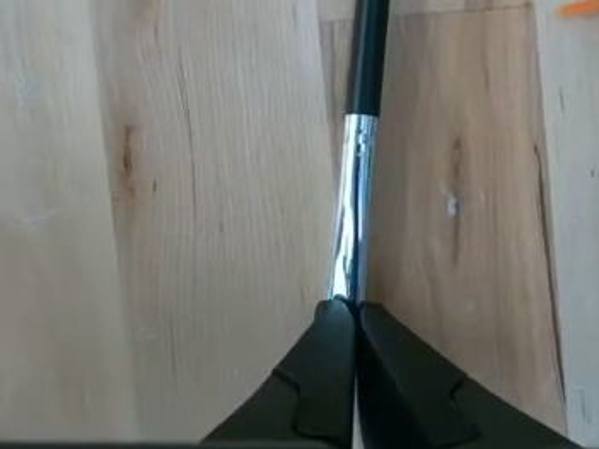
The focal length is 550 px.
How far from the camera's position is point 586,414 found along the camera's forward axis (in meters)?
0.11

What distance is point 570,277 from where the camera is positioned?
0.352ft

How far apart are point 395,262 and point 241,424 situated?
52 mm

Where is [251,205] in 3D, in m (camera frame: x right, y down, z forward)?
(-0.009, -0.003, 0.103)

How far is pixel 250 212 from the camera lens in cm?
10.3

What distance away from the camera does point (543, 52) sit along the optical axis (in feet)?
0.34

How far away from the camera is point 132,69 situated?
101mm

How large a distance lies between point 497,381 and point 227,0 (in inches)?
3.48

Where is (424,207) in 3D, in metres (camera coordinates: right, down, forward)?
(0.024, -0.003, 0.105)

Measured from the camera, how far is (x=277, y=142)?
0.338 feet

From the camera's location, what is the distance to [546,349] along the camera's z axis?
0.11 meters

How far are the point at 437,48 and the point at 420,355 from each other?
0.06 metres

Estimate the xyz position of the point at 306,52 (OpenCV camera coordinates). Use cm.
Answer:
(0.1, -3.2, 10.3)

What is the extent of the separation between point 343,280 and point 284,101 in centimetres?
3.5

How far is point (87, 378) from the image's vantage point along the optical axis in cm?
10.2

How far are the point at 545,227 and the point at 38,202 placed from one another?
9.5cm

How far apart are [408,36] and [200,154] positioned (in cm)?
4.4

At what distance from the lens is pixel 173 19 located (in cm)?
10.1
